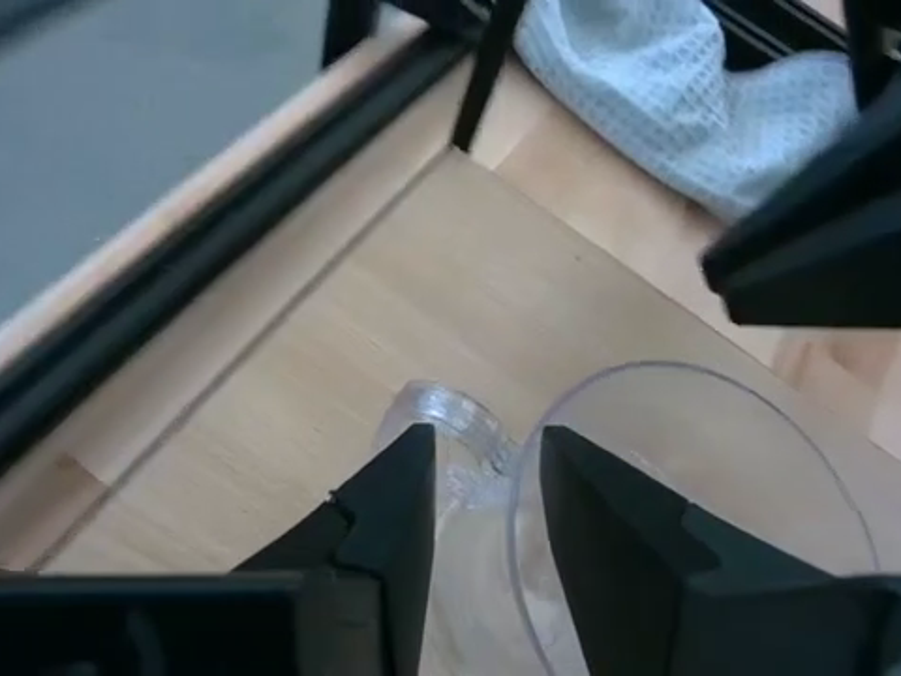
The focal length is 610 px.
In the pointing direction, the distance still to close between the jaws and the white cloth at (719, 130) is 0.233 m.
Measured sideways from the fingers, the position of the white cloth is 0.135 m to the right.
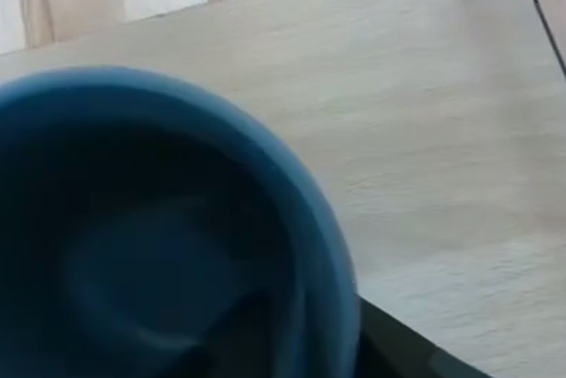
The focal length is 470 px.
In the pointing direction, the distance still to close between the jaws and the blue-grey cup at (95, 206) is 0.031 m.
Measured sideways from the fingers, the position of the blue-grey cup is 0.056 m to the left.
